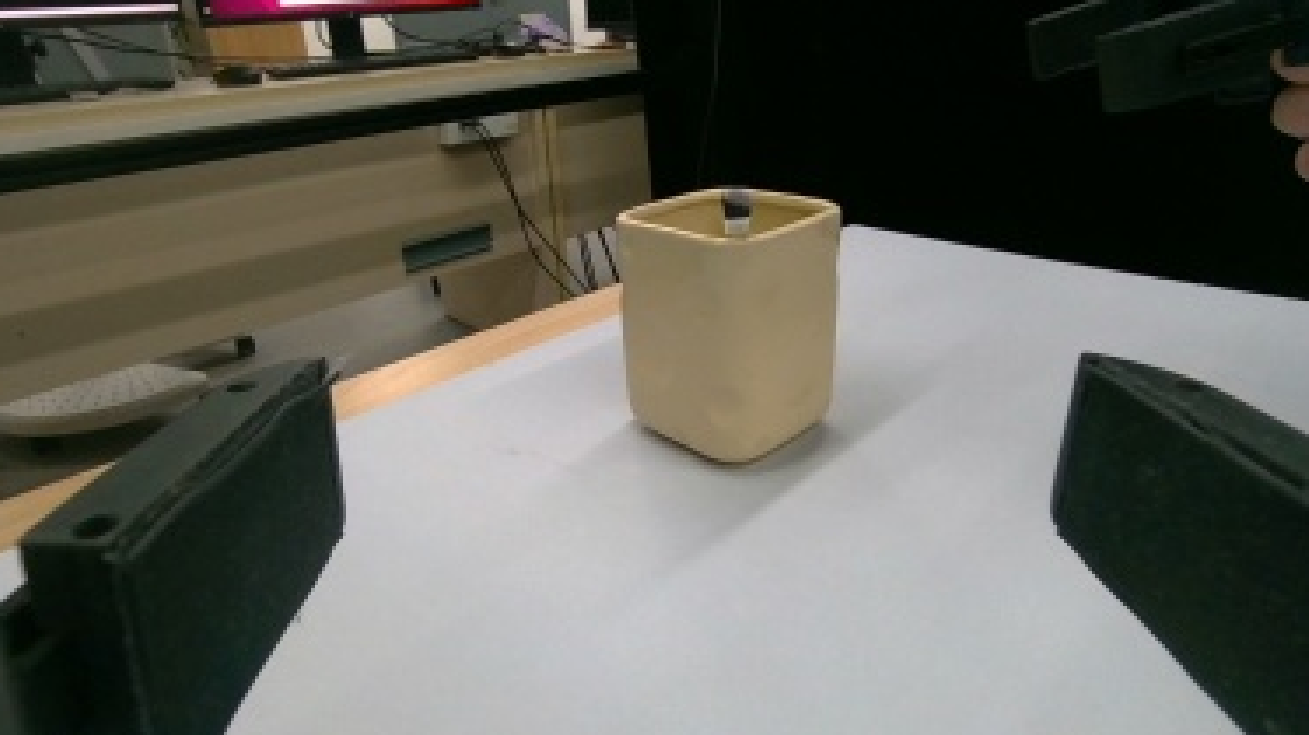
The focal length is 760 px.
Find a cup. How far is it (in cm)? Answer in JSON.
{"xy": [729, 288], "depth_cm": 30.6}
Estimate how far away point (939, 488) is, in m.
0.322
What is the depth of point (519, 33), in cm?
180.9
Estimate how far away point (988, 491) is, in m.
0.318
